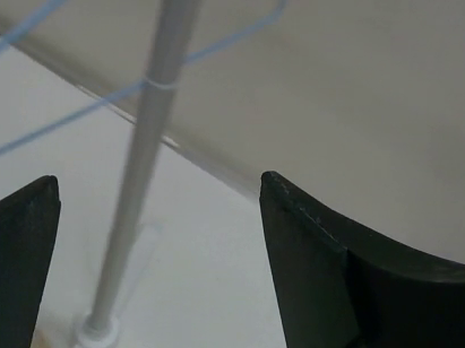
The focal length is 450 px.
need to line the fingers up with the white upright post near (149, 136), which way, left or right?
[A] left
[B] right
Answer: A
If we only count the gripper's forward direction, how far is the white upright post near (149, 136) from the fingertips?
[A] 20.6 cm
[B] 10.1 cm
[C] 42.0 cm
Answer: B
